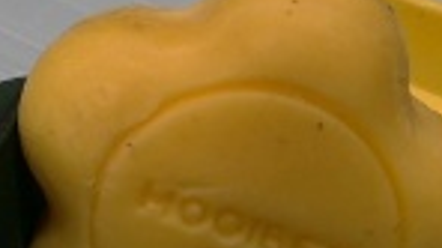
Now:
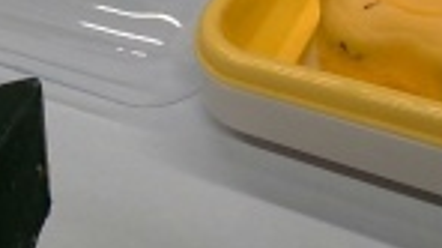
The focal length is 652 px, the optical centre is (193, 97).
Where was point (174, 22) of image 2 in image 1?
hidden
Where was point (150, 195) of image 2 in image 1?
out of view
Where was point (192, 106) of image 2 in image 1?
hidden
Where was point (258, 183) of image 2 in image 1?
out of view
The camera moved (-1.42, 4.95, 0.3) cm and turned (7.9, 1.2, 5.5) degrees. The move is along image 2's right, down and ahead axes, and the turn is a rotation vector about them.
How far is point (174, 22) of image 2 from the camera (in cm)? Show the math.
Same point in image 1: hidden, so can't triangulate
Depth by eye ≈ 24.6 cm
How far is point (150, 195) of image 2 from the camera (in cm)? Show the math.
Same point in image 1: out of view, so can't triangulate
Depth by eye ≈ 19.3 cm
